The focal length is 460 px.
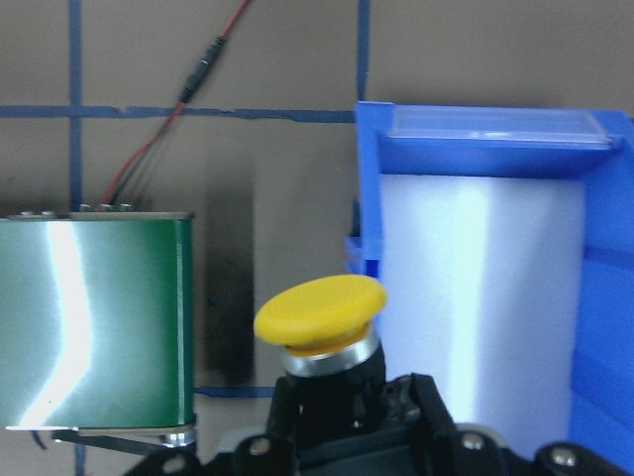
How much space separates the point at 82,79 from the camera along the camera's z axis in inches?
14.96

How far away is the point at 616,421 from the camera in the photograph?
0.321 m

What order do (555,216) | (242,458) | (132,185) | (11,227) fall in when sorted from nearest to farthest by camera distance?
(242,458) < (11,227) < (555,216) < (132,185)

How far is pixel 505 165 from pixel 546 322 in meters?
0.132

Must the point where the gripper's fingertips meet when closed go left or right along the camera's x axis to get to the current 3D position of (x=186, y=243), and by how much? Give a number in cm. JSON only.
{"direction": "left", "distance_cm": 10.5}

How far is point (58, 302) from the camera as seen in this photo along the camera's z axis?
32.3cm

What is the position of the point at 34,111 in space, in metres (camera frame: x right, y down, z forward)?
(-0.237, -0.105, 0.382)

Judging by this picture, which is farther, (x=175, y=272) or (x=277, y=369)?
(x=277, y=369)

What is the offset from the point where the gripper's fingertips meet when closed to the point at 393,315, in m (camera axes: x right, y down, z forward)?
(0.048, 0.004, 0.207)

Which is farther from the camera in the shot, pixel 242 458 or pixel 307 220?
pixel 307 220

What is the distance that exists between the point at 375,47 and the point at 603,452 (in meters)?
0.355

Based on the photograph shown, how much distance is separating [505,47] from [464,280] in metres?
0.195

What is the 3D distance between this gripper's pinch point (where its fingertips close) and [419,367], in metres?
0.227

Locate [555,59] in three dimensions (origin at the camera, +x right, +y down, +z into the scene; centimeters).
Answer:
(19.6, -14.9, 38.1)

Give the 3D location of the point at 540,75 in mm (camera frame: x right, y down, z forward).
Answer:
(184, -135, 382)

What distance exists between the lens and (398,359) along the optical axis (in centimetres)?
37.0

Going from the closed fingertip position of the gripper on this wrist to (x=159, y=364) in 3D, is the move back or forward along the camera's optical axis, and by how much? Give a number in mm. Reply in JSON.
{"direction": "forward", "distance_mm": 167}

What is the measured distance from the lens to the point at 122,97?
38.1 centimetres

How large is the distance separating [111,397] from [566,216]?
368 millimetres

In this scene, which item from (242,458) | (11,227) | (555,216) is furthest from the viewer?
(555,216)

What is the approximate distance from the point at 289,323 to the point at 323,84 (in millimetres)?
286

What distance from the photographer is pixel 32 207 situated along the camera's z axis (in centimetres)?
38.9

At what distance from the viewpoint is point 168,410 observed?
32.8 centimetres

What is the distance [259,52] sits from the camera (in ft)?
1.243

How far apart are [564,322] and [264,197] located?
264 mm

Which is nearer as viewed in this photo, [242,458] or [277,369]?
[242,458]

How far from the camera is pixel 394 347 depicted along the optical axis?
370 millimetres
